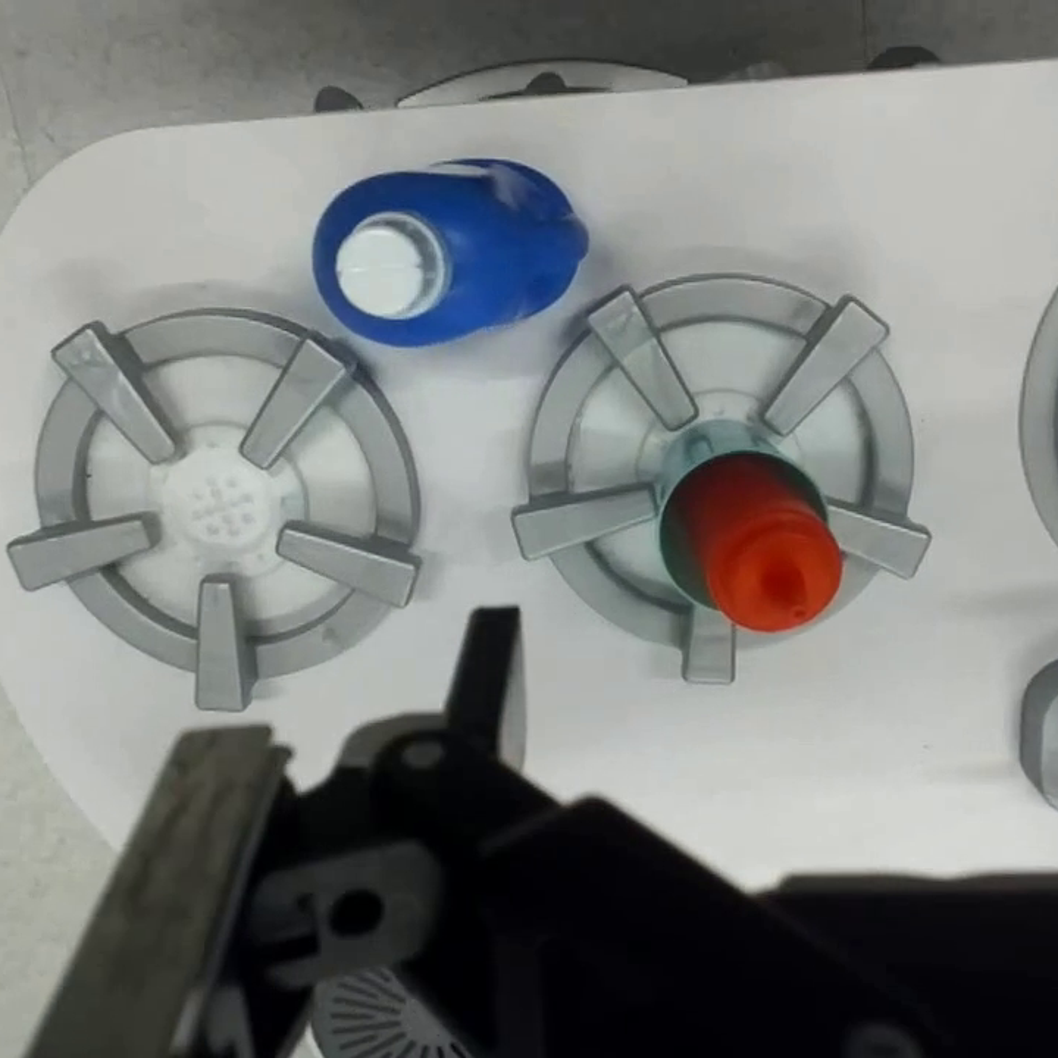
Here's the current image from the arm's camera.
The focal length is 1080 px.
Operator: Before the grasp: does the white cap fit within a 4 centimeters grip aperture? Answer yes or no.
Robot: yes
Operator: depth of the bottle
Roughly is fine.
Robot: 26 centimeters
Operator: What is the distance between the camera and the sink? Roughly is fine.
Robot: 37 centimeters
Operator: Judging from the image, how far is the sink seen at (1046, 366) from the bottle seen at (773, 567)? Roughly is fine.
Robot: 16 centimeters
